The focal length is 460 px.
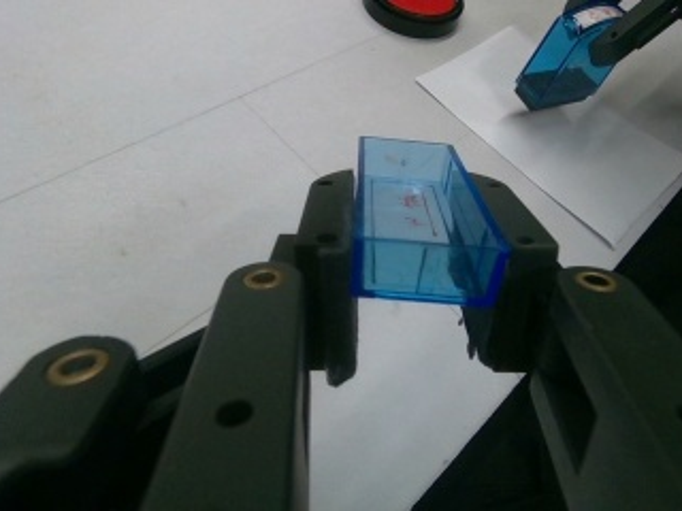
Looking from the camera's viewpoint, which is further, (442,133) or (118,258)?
(442,133)

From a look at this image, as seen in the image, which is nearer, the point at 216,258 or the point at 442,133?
the point at 216,258

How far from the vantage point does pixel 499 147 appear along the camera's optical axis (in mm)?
258

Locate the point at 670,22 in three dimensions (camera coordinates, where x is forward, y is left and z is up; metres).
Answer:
(0.216, -0.163, 0.116)

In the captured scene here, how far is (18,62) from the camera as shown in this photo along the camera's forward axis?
23.8 centimetres

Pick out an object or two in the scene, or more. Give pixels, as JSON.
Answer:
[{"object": "clear blue cap", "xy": [423, 224]}]

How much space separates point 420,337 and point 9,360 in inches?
5.96

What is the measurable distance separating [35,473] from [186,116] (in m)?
0.214

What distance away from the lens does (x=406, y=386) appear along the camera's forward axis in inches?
7.16

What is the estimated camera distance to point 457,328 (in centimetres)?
19.8

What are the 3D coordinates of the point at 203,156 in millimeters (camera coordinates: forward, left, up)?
(225, 65, 48)

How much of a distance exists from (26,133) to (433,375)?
0.691 ft

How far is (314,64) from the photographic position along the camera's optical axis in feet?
0.887

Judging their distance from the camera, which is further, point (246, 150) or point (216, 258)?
point (246, 150)

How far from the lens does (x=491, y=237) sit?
8.9 centimetres

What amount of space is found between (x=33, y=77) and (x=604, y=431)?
27.8 centimetres

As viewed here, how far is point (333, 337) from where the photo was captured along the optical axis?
0.293 feet

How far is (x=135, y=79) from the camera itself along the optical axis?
0.801 ft
